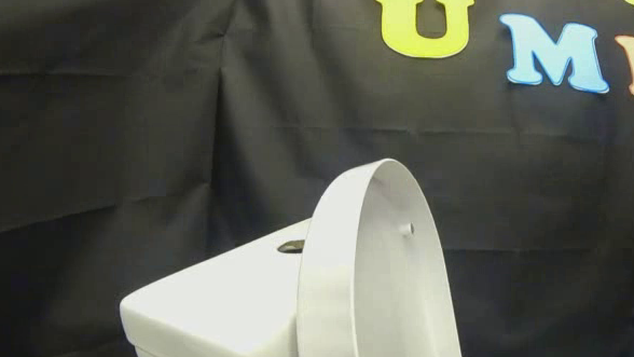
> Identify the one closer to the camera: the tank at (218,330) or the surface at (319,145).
The tank at (218,330).
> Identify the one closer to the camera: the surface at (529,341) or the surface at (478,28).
The surface at (529,341).
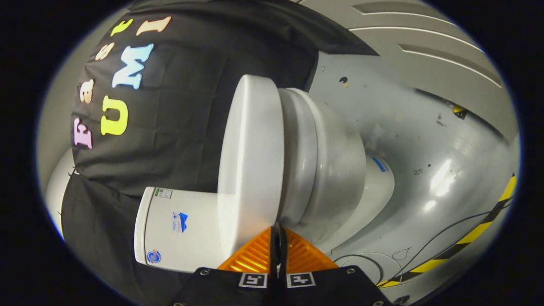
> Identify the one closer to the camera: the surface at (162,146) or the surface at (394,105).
The surface at (394,105).
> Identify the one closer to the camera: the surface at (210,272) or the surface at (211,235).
The surface at (210,272).
